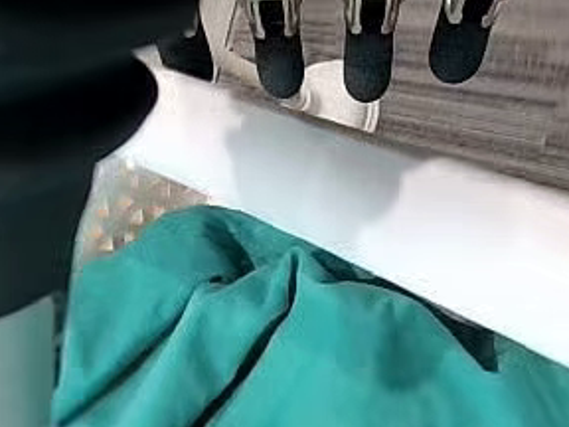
(1) Tell me if point (325, 378) is farther away than point (141, 287). Reply YES or NO.
Solution: NO
(2) In the actual world, point (137, 311) is how far from point (325, 378)?
Solution: approx. 61 mm
(3) In this picture, how far from the camera is point (76, 72)?
Solution: approx. 52 mm
(4) Can you estimate how far point (76, 72) is from point (74, 378)?
Solution: approx. 154 mm
(5) Can you tell me whether point (362, 305) or point (413, 244) is closer to the camera?
Solution: point (413, 244)
(6) the depth at point (137, 311)?
Solution: approx. 184 mm
